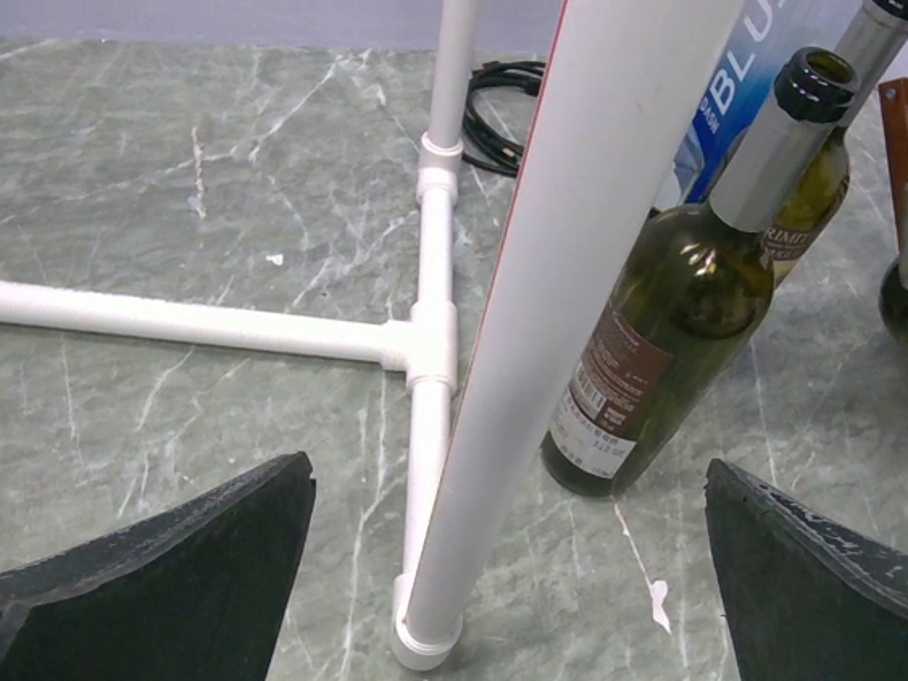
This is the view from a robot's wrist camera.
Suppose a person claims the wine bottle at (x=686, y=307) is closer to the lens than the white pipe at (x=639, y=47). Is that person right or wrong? Wrong.
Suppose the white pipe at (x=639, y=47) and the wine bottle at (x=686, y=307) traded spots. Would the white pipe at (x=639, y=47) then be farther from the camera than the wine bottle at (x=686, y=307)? Yes.
